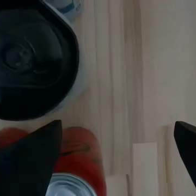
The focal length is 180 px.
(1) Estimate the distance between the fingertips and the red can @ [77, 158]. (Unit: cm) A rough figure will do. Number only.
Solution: 4
